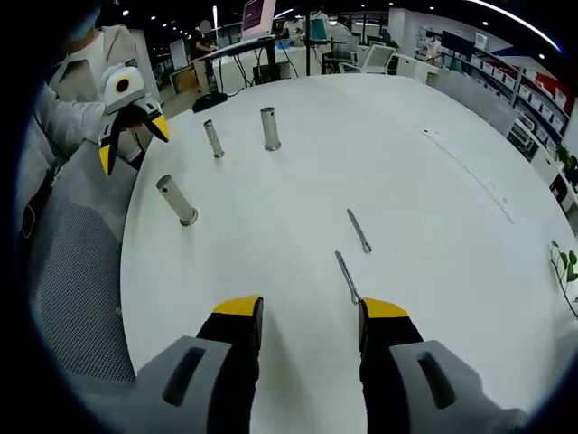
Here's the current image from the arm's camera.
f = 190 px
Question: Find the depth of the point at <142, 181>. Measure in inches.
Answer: 10.6 in

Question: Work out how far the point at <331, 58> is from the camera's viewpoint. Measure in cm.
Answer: 201.1 cm

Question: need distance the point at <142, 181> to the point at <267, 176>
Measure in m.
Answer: 0.264 m

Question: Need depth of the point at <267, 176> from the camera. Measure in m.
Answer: 0.239 m

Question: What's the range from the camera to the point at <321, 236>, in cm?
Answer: 18.5 cm

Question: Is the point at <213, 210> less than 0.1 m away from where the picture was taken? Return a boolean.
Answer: false

